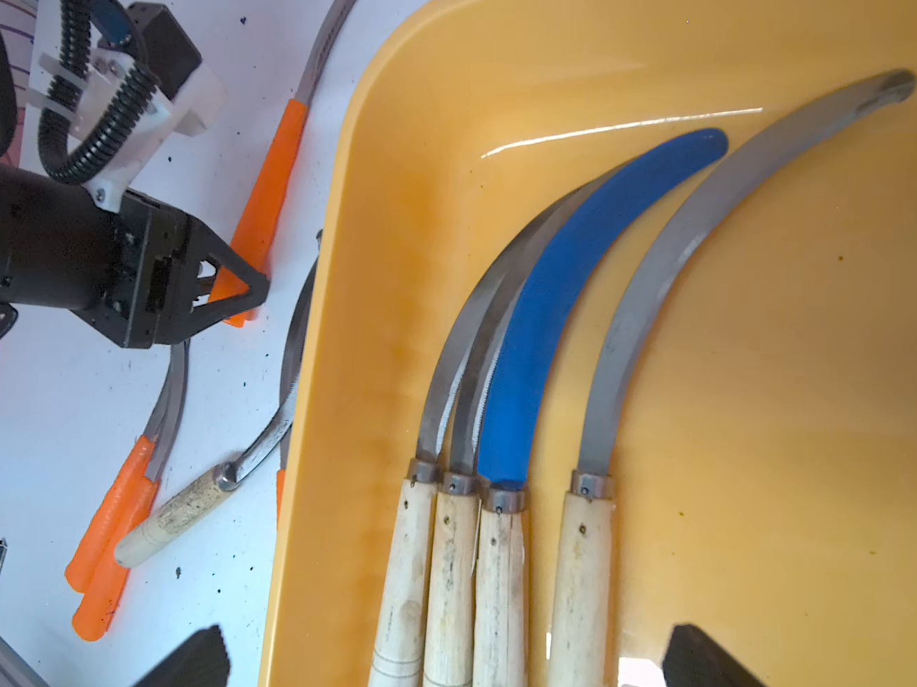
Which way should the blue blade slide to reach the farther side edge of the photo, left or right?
Left
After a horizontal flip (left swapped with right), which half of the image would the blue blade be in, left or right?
Left
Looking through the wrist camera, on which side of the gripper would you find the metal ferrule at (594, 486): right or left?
Right
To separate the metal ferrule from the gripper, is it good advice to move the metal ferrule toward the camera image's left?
No
